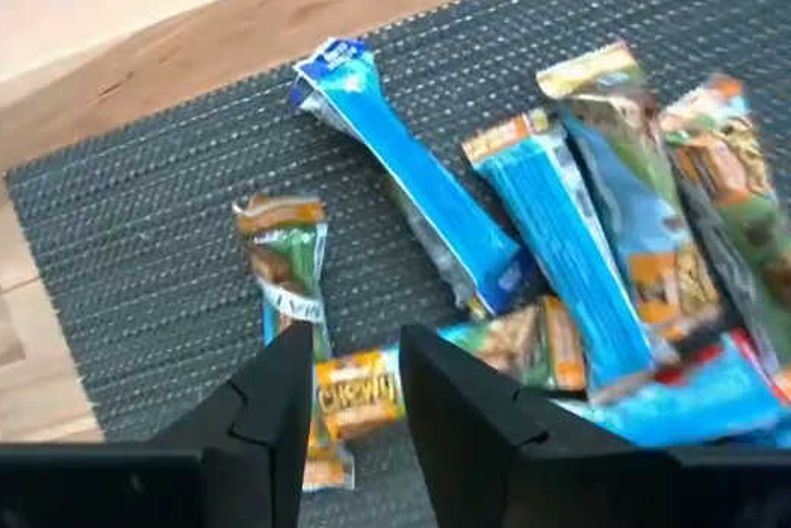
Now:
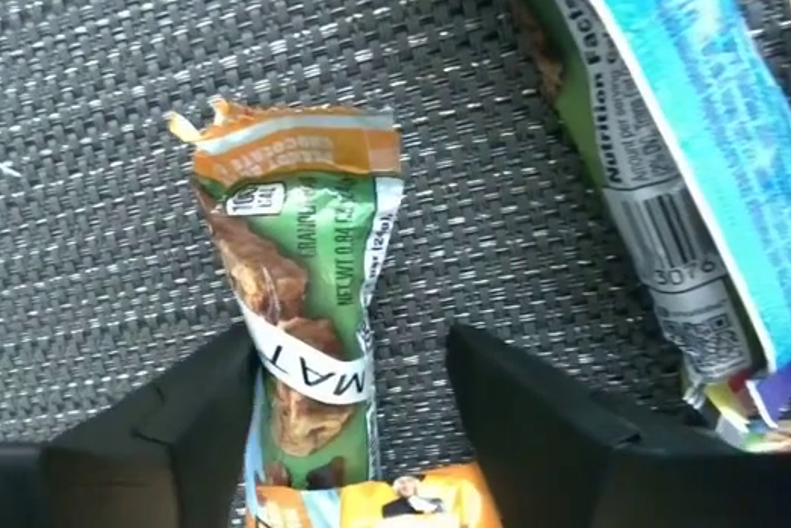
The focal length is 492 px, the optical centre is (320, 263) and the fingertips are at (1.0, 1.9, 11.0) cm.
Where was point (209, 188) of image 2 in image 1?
[245, 234]
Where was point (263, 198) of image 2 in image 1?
[269, 235]
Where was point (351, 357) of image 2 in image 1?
[311, 297]
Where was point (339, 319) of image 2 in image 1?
[305, 282]
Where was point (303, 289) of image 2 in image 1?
[288, 270]
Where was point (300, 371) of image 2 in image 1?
[290, 306]
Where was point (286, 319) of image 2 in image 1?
[282, 282]
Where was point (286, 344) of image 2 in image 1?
[283, 294]
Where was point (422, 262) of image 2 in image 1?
[343, 263]
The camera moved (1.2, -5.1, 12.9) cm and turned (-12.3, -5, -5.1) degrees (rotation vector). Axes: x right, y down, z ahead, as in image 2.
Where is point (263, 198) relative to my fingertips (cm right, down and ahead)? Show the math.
Same point in image 1: (269, 235)
Lens distortion: small
Corrected for the turn = (269, 235) rotated by (12.3, 5, 5.1) degrees = (319, 124)
Shift in y = 124 − 198 = -74 px
Pixels from centre = 124 − 263 = -139 px
Depth = (focal length × move down − pixels from centre × move ahead) / shift = (492 × (-5.1) − (-139) × 12.9) / (-74) = (-2509.2 − (-1793.1)) / (-74) = -716.1 / (-74) = 9.7 cm
Right of the camera = (x − centre x) × depth / focal length = (263 − 320) × 9.7 / 492 = -1.1 cm
Down from the camera = (y − centre y) × depth / focal length = (198 − 263) × 9.7 / 492 = -1.3 cm
From the fingertips = (right, down, depth) − fingertips = (-1.1, -1.3, 9.7) − (1.0, 1.9, 11.0) = (-2.1, -3.2, -1.3) cm
Between the fingers? no
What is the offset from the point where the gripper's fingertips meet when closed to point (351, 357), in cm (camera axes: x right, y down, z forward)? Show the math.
Same point in image 1: (311, 297)
Lens distortion: small
Corrected for the turn = (311, 297) rotated by (12.3, 5, 5.1) degrees = (356, 192)
Shift in y = 192 − 357 = -165 px
Pixels from centre = 192 − 263 = -71 px
Depth = (focal length × move down − pixels from centre × move ahead) / shift = (492 × (-5.1) − (-71) × 12.9) / (-165) = (-2509.2 − (-915.9)) / (-165) = -1593.3 / (-165) = 9.7 cm
Right of the camera = (x − centre x) × depth / focal length = (351 − 320) × 9.7 / 492 = 0.6 cm
Down from the camera = (y − centre y) × depth / focal length = (357 − 263) × 9.7 / 492 = 1.9 cm
From the fingertips = (right, down, depth) − fingertips = (0.6, 1.9, 9.7) − (1.0, 1.9, 11.0) = (-0.4, 0.0, -1.3) cm
Between the fingers? yes
